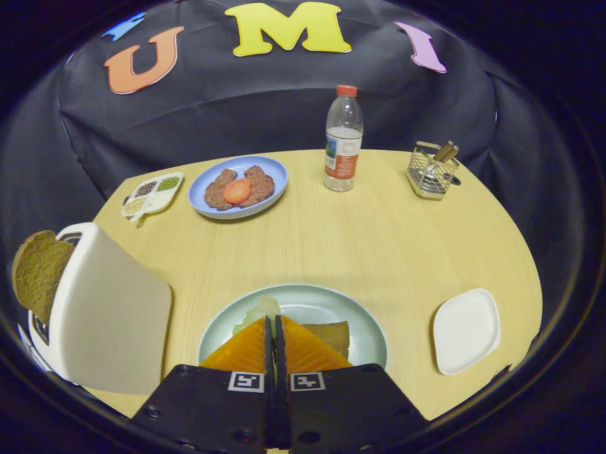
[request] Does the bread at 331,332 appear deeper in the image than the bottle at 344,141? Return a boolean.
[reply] False
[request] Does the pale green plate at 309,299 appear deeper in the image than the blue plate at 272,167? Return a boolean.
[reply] False
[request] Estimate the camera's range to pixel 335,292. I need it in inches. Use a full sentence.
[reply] The distance between the lens and pixel 335,292 is 8.3 in.
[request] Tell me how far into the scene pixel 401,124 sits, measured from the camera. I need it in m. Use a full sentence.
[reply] In this image, the depth of pixel 401,124 is roughly 0.576 m.
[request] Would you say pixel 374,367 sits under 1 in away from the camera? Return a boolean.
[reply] False
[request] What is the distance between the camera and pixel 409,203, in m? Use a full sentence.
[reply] Pixel 409,203 appears at a camera distance of 0.367 m.
